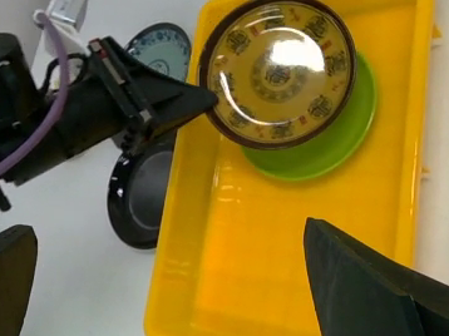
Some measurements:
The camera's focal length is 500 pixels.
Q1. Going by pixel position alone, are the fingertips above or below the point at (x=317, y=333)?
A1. The fingertips appear above the point at (x=317, y=333) in the 2D image.

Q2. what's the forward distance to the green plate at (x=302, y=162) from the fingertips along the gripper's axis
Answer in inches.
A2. 9.0 in forward.

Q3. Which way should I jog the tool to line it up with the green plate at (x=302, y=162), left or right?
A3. My answer: right.

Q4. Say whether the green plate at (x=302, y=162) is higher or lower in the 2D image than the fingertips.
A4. In the 2D image, the green plate at (x=302, y=162) appears higher than the fingertips.

